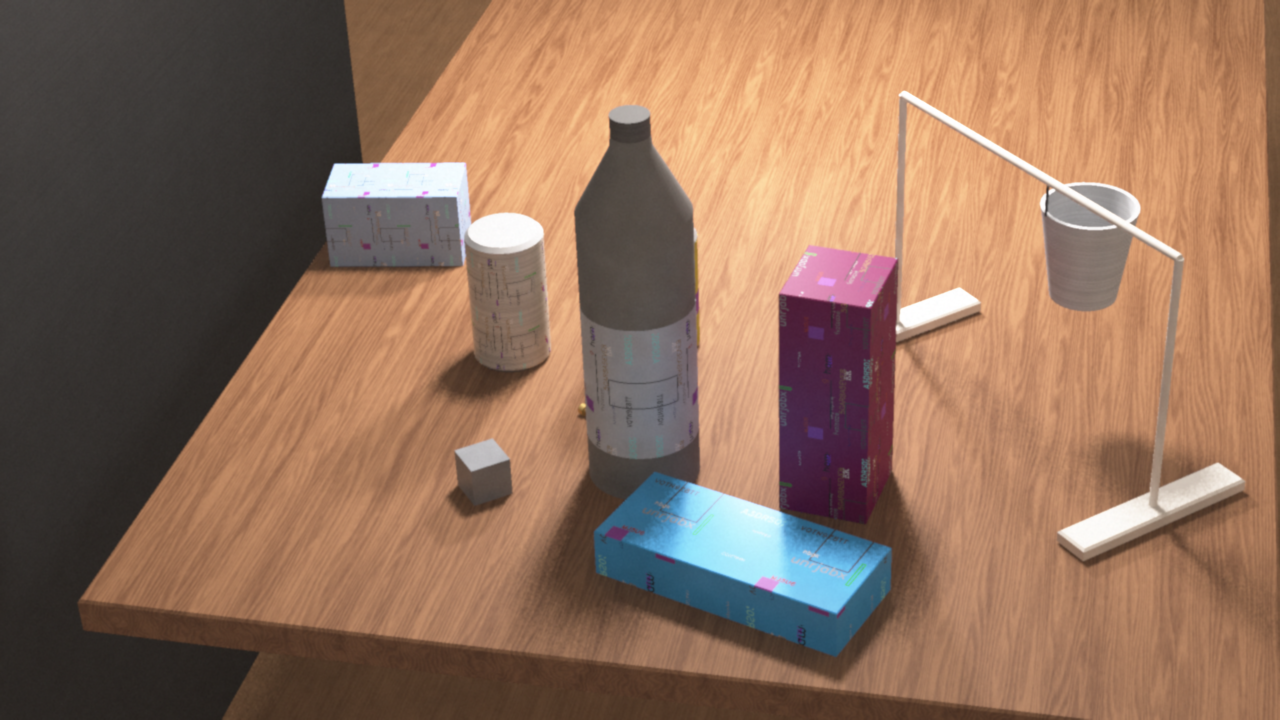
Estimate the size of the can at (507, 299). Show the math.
Actual span ≈ 13.3 cm
Edge pixels: (501, 213), (513, 371)
Span in pixels = √((513 - 501)² + (371 - 213)²) = 158 px
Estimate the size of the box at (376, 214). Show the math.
Actual span ≈ 13.1 cm
Edge pixels: (324, 215), (469, 214)
Span in pixels = √((469 - 324)² + (215 - 214)²) = 145 px
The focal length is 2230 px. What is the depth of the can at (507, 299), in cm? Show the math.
Depth = focal length · actual span / span in pixels = 2230 · 13.3 / 158 = 187.7 cm
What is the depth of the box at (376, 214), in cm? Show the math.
Depth = focal length · actual span / span in pixels = 2230 · 13.1 / 145 = 201.5 cm
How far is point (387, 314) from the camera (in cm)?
198.1
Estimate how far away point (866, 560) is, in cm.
159.3
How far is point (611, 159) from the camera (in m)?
1.607
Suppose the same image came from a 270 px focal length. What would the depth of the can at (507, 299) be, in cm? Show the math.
Depth = focal length · actual span / span in pixels = 270 · 13.3 / 158 = 22.7 cm
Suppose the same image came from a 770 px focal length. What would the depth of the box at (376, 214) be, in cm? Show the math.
Depth = focal length · actual span / span in pixels = 770 · 13.1 / 145 = 69.6 cm
